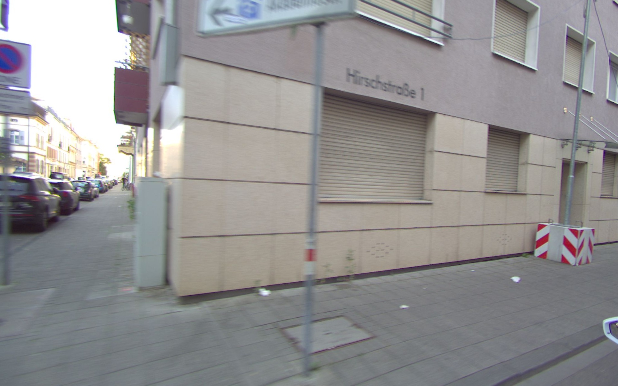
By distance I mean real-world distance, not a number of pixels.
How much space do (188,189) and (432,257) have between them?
4.45 metres

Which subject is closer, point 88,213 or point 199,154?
point 199,154

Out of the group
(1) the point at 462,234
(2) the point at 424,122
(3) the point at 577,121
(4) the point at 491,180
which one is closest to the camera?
(2) the point at 424,122

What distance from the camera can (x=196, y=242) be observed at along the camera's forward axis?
3.72m

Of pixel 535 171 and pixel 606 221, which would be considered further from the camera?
pixel 606 221

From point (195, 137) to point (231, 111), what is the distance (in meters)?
0.53

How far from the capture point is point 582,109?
28.8 feet

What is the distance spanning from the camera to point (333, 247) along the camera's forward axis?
4.77 meters

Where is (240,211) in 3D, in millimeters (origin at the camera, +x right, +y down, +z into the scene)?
(-890, 191, 4009)

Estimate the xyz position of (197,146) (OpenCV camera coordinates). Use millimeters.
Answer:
(-1340, -553, 3728)

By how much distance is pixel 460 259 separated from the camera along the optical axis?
6292 mm

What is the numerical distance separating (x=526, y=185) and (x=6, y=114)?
976 cm

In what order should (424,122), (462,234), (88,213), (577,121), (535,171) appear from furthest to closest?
(88,213) > (577,121) > (535,171) > (462,234) > (424,122)

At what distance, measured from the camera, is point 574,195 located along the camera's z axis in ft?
29.8

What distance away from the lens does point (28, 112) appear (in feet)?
14.1

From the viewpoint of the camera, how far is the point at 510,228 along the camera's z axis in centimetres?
727

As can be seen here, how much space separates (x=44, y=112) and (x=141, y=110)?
416 cm

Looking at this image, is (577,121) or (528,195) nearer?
(528,195)

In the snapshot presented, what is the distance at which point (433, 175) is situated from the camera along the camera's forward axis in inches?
228

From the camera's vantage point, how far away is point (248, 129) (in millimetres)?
3999

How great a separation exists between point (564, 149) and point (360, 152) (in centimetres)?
669

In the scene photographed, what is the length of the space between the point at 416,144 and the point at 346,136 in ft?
5.30

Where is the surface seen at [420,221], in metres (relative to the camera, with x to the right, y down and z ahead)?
(1.96, 0.45, 5.69)
